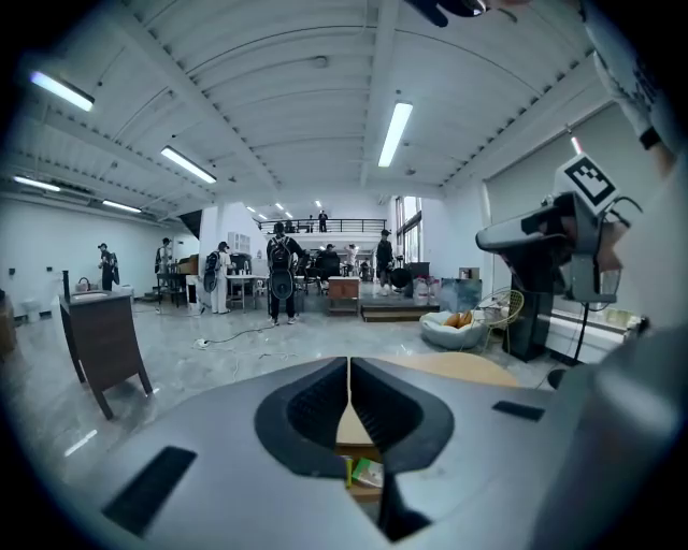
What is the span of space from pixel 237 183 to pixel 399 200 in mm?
5640

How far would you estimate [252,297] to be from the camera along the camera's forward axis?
137.11 inches

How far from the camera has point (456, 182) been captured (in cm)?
264.7

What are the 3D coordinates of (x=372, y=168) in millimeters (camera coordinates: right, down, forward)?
(490, -2121, 2779)

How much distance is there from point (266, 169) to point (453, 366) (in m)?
3.85

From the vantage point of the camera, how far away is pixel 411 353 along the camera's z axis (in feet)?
5.45

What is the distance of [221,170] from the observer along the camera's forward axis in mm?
2376

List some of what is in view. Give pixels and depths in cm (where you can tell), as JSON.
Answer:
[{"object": "green box", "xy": [366, 474]}, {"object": "hall", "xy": [282, 274], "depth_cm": 251.6}]

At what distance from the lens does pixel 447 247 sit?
3.37 metres

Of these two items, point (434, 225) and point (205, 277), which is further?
point (434, 225)

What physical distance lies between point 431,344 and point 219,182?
198.46 inches

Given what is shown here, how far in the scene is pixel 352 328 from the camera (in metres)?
2.54

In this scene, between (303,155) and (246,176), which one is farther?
(246,176)

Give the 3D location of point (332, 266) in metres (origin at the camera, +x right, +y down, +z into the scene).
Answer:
(-0.401, -0.276, 4.445)

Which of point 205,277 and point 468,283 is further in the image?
point 205,277

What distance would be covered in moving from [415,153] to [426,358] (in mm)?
3006

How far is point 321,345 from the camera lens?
1.88m

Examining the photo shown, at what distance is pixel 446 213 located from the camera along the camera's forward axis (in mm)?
3299
